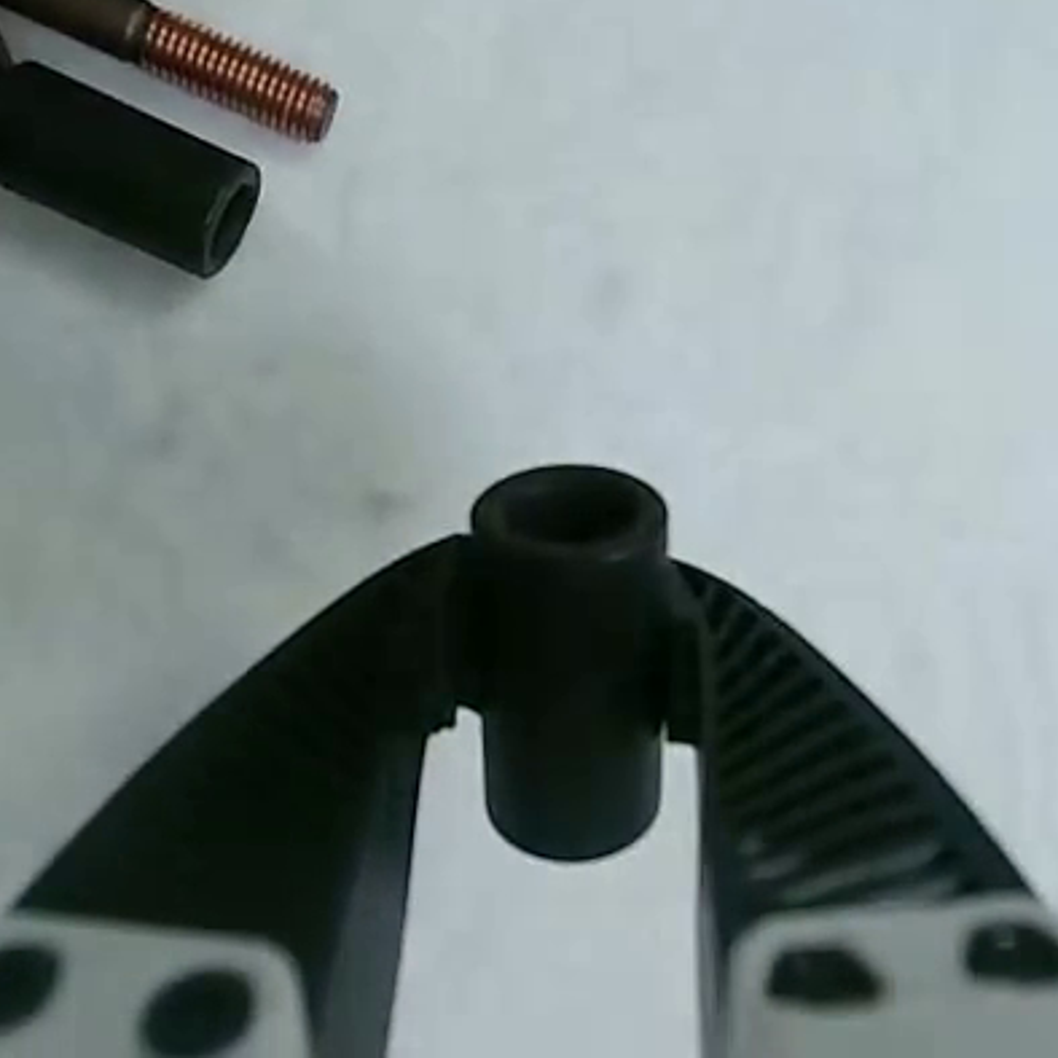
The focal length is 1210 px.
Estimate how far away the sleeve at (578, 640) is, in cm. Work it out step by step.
Real size ≈ 4.0 cm
Edge pixels: (574, 861), (582, 466)
Size in pixels = √((582 - 574)² + (861 - 466)²) = 395 px
Depth = focal length × real size / size in pixels = 1210 × 4.0 / 395 = 12.3 cm
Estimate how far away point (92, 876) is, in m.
0.083
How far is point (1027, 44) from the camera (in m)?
0.196
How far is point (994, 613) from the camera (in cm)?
18.3
